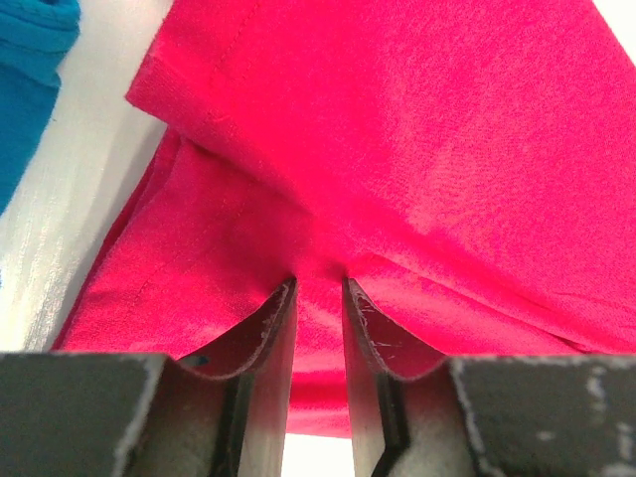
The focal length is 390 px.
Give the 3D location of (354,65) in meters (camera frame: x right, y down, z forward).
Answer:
(0.009, -0.050, 0.111)

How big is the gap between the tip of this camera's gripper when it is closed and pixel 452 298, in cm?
6.3

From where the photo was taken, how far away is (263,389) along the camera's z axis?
0.08 meters

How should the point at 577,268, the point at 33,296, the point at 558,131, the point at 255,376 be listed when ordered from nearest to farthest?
1. the point at 255,376
2. the point at 33,296
3. the point at 558,131
4. the point at 577,268

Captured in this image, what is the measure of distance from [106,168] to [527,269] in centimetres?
17.6

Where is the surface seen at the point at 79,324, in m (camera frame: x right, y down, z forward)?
(-0.076, 0.027, 0.119)

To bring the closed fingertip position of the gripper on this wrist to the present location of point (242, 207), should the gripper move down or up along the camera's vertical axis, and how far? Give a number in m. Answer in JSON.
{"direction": "up", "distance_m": 0.027}

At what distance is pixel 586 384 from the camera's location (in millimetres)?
31

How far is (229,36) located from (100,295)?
8.4 centimetres

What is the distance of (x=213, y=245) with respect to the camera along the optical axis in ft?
0.41

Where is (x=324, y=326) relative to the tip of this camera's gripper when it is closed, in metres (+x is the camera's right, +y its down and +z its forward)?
(0.003, 0.019, 0.009)

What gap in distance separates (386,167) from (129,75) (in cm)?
8.0

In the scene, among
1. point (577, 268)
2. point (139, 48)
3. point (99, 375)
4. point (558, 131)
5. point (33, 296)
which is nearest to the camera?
point (99, 375)

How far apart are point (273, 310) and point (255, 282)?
0.107ft

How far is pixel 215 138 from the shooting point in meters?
0.10

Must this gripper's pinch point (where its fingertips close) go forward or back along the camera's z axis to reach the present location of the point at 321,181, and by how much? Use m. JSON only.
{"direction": "back", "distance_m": 0.026}

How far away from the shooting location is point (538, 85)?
0.14 metres

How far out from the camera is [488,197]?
0.15 m

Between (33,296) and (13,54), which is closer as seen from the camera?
(13,54)

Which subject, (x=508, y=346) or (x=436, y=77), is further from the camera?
(x=508, y=346)

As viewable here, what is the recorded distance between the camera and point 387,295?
159 millimetres

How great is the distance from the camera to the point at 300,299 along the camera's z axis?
14.8 cm

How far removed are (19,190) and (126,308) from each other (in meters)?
0.04

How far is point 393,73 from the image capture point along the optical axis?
0.380 ft

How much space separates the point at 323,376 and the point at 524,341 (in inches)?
4.49

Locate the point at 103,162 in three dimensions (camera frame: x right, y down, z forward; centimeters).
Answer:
(-6.0, -2.1, 10.5)

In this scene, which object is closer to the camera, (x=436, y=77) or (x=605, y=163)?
(x=436, y=77)
